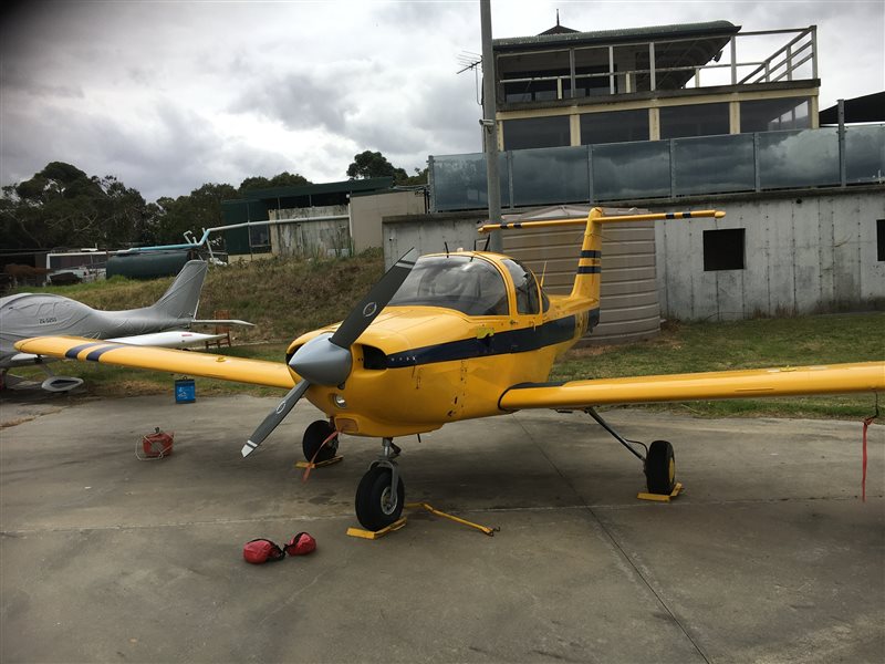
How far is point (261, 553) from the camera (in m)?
4.434
